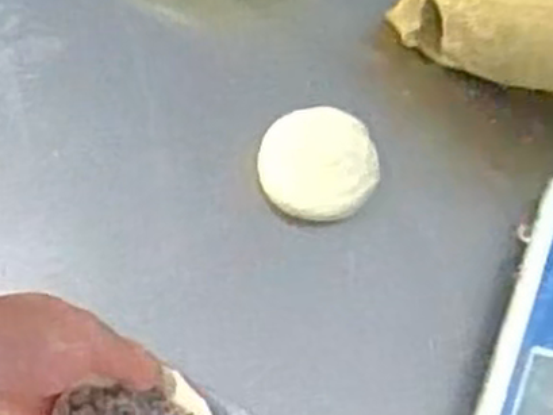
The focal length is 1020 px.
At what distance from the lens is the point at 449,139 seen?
29.23 inches

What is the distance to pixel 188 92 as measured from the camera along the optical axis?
0.722m

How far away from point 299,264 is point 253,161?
0.256ft

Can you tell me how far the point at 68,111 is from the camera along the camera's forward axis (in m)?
0.692

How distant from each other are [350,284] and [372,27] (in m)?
0.189

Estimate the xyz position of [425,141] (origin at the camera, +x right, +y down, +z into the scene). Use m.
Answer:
(0.100, -0.047, 0.740)

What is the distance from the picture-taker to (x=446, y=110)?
747mm

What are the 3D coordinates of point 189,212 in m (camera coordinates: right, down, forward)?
(-0.060, 0.004, 0.695)

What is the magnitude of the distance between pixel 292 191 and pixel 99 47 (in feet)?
0.566

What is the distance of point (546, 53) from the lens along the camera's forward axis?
66.8 cm

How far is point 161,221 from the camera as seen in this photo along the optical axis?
0.688 m

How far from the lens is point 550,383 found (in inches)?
25.71

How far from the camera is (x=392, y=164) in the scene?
73.1 centimetres

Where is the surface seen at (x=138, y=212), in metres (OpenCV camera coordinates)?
(-0.093, 0.004, 0.684)

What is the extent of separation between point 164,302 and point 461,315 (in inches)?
7.59

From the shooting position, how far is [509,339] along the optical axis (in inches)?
26.66

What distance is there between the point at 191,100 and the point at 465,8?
0.189m

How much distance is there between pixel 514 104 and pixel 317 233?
0.550 ft
